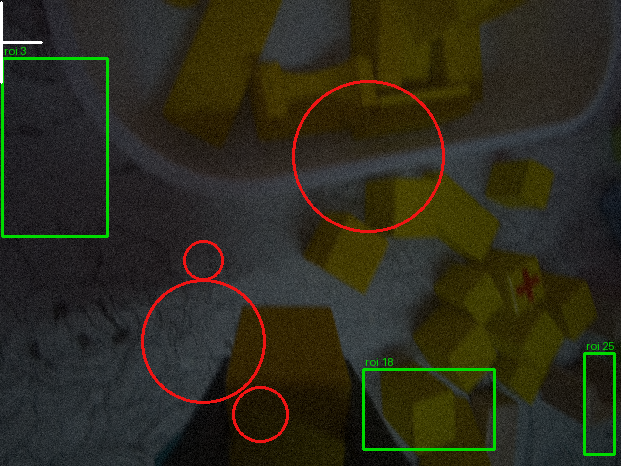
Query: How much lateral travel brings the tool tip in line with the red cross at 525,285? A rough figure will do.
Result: 15cm right.
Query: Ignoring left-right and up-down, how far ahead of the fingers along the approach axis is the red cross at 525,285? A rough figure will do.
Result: 8cm.
